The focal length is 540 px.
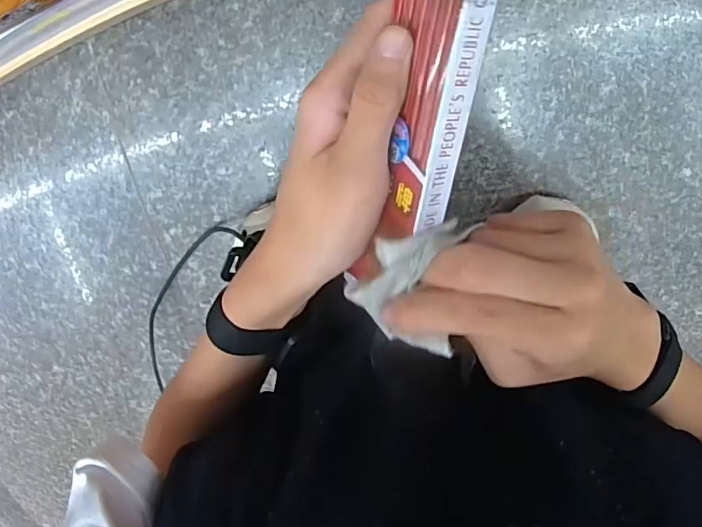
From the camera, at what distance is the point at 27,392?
66.6cm

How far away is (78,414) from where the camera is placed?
67.2 centimetres

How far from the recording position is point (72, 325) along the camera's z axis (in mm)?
604

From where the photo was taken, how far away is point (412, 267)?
0.689 feet

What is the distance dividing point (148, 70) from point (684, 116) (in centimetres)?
53.7

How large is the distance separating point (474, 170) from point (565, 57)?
13.9 cm

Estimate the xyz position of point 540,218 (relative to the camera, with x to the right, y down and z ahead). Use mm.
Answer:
(79, -18, 212)

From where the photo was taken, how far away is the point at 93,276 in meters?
0.572

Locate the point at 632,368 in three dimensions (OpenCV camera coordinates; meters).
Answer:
(0.138, 0.054, 0.234)

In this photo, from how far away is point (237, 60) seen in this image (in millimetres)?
460

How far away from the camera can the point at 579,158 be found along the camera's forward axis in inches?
18.76

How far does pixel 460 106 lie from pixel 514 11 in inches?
12.35

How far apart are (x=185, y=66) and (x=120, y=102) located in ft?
0.264

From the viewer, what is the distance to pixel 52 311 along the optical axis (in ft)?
1.957

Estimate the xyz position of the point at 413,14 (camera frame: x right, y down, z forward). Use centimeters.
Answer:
(2.1, -9.0, 17.7)

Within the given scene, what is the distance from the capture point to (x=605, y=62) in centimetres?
43.2
